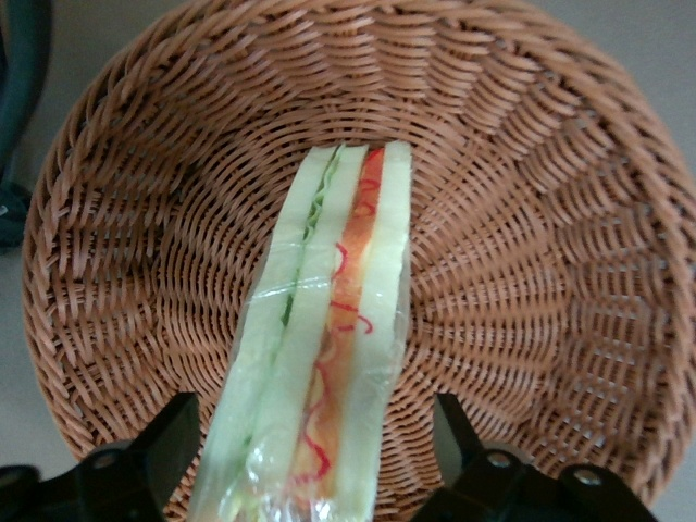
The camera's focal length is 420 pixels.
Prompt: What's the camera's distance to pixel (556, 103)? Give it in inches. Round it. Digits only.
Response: 6

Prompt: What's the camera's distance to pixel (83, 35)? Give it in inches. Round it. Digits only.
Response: 9

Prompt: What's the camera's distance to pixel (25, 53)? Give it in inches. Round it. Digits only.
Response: 9

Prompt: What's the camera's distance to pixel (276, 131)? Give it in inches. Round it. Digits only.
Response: 8

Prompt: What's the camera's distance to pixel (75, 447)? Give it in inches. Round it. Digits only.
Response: 8

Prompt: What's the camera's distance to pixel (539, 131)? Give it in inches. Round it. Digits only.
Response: 7

